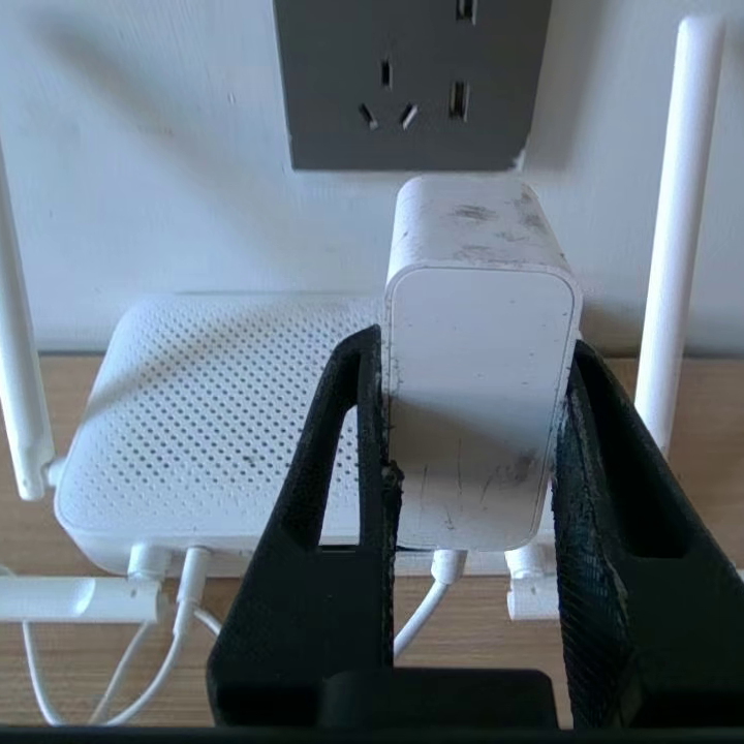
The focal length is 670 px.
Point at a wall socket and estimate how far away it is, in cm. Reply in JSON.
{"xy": [407, 70], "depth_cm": 21.6}
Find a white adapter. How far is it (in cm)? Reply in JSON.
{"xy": [471, 466], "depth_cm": 11.8}
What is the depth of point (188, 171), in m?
0.246
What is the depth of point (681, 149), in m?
0.208
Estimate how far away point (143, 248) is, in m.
0.269
